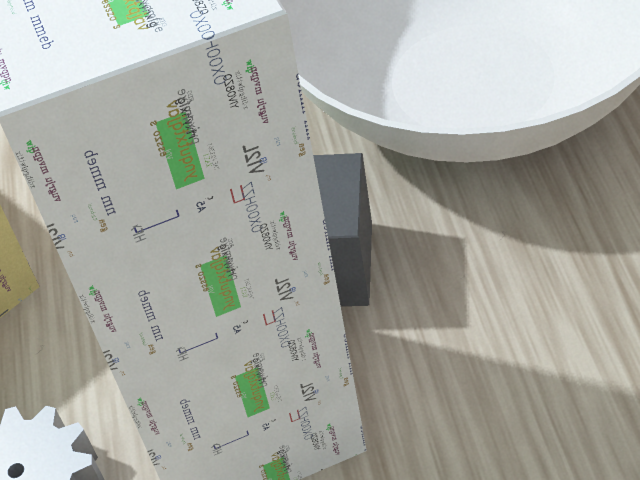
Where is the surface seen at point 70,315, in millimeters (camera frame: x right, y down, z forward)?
(-99, 30, 484)

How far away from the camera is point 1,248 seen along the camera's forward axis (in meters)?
0.468

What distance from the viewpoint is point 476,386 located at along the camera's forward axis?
0.440 m

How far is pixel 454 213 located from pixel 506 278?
0.129 ft

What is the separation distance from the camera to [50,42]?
282 mm

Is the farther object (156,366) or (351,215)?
(351,215)

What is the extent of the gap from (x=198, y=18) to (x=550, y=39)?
299 mm

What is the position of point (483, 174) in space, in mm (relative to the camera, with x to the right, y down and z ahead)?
(68, -27, 506)

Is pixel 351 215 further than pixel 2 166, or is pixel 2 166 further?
pixel 2 166

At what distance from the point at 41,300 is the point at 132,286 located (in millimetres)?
180

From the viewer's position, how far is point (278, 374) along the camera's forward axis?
1.233 ft

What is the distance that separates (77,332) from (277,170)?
193mm

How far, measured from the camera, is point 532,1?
21.94 inches

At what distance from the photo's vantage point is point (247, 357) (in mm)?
364

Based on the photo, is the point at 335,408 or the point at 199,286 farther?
the point at 335,408

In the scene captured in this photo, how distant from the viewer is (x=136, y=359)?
1.129 ft

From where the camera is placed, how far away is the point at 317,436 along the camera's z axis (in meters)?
0.409

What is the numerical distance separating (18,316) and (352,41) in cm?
19.0

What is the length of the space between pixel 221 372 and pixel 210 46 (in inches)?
4.73

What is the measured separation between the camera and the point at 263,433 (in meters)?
0.395

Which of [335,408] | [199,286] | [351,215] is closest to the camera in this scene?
[199,286]

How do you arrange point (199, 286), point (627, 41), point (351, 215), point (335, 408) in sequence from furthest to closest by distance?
point (627, 41) > point (351, 215) > point (335, 408) > point (199, 286)

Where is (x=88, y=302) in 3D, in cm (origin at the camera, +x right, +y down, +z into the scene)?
(-6.1, 1.6, 32.0)
